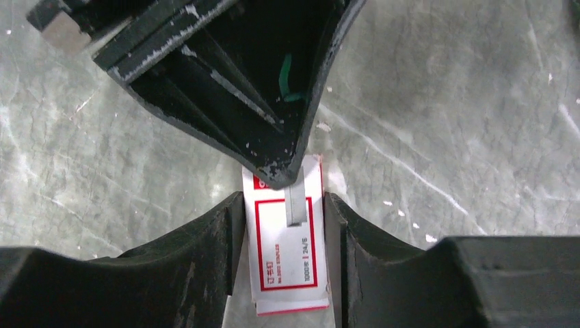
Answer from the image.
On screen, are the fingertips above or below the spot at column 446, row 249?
above
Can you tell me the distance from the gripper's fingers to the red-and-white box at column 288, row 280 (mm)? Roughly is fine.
approx. 38 mm
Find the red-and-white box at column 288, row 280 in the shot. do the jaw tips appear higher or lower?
higher
